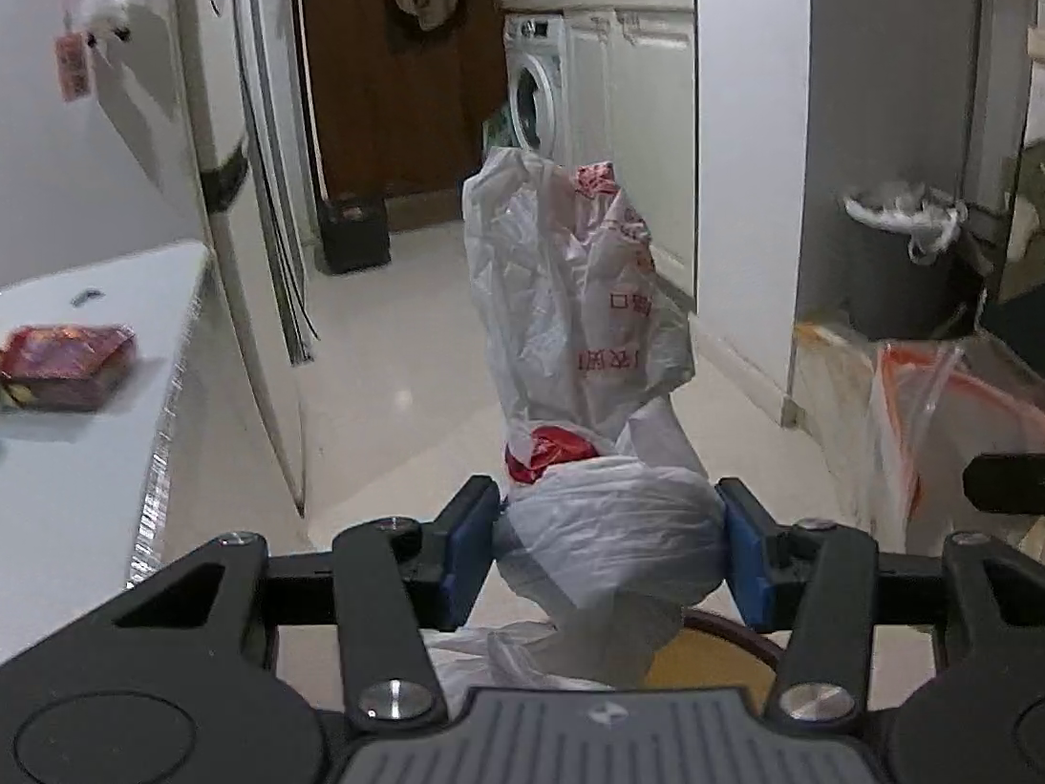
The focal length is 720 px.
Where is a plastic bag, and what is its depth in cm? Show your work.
Pixel: (588, 339)
Endpoints: (483, 320), (658, 280)
Apparent size = sqrt((658 - 483)^2 + (320 - 280)^2) = 180 px
Real size: about 4.2 cm
Depth = focal length * real size / apparent size = 720 * 4.2 / 180 = 16.8 cm
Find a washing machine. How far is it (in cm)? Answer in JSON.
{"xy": [536, 37], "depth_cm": 250.0}
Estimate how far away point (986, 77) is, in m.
1.249
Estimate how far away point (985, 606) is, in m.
0.072
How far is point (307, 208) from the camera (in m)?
2.585
